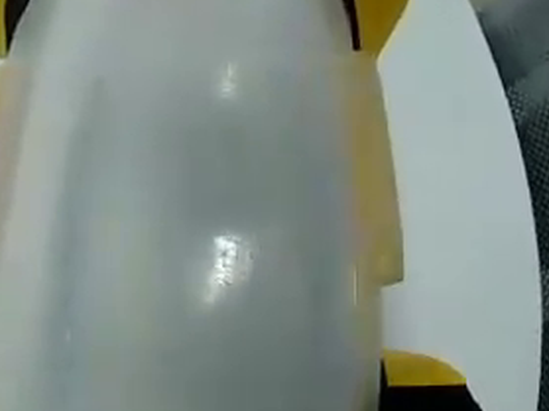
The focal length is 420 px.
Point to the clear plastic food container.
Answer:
(174, 246)

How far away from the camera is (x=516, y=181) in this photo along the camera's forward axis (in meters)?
0.18

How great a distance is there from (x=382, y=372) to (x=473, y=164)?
12.3 cm

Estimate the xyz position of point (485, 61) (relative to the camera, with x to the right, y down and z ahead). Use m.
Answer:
(0.124, -0.075, 0.205)

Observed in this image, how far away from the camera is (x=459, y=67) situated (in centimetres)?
20.2

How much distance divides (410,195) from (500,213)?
0.05 metres

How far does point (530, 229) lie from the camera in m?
0.18

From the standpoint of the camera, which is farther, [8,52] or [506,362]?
[506,362]

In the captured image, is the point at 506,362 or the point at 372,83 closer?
the point at 372,83

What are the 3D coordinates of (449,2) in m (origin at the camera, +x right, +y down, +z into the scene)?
(0.114, -0.116, 0.217)

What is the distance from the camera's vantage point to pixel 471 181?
0.601 ft

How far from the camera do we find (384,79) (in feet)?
0.64

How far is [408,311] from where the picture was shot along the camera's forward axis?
16.4 centimetres

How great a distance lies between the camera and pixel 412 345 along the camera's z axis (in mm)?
161

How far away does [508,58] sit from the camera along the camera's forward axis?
0.21 m

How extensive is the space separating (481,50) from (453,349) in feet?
0.52

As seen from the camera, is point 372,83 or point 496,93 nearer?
point 372,83

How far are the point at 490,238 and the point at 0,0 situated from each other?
214mm
